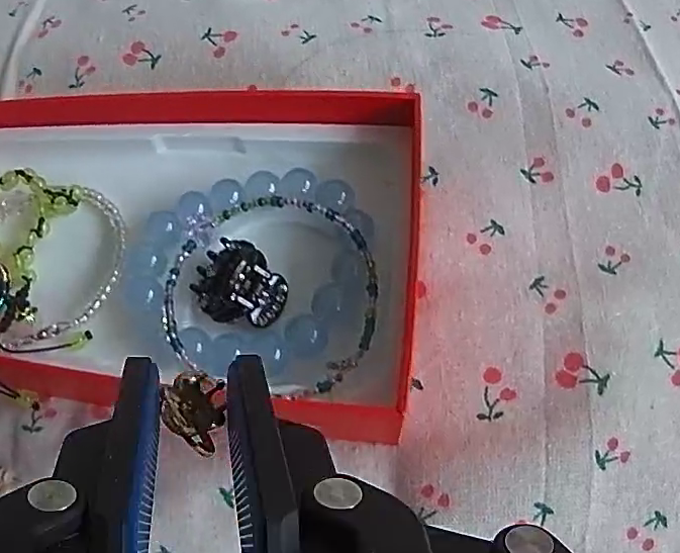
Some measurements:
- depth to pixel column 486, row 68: 23.3 cm
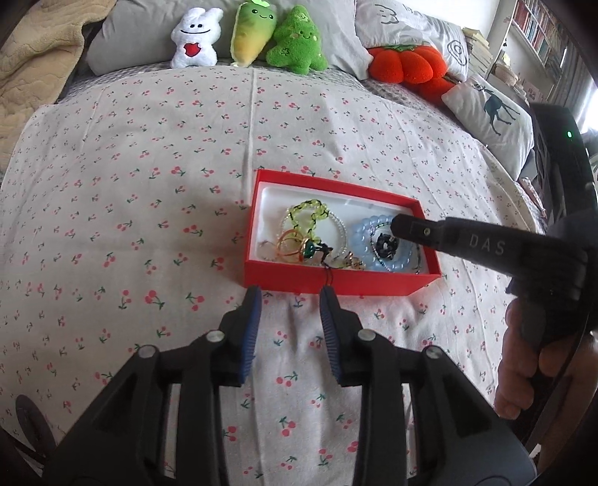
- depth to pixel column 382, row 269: 18.7 cm
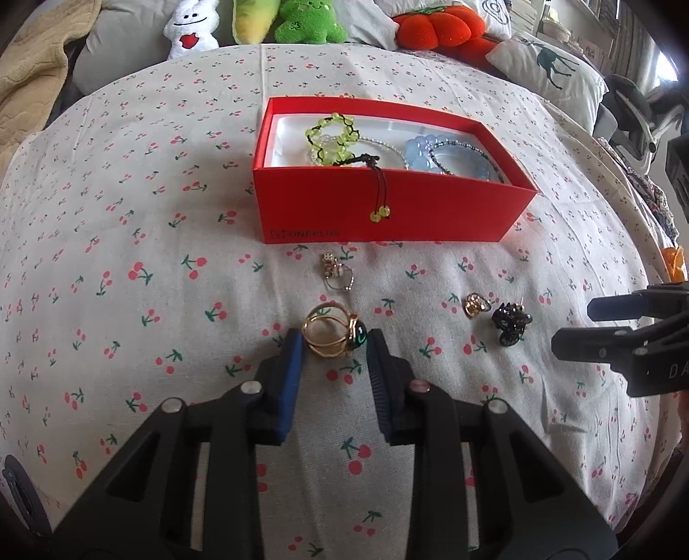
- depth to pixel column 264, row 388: 7.7 cm
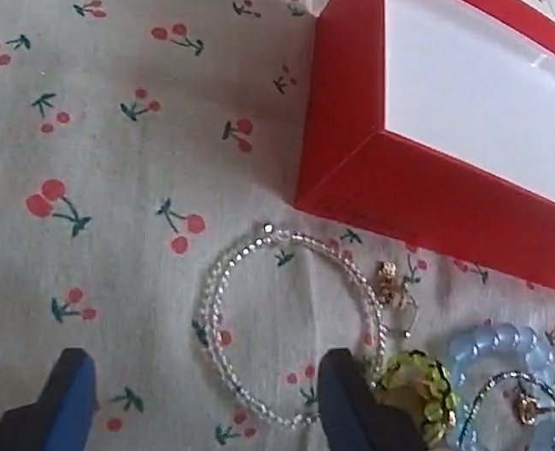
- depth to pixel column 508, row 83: 19.3 cm
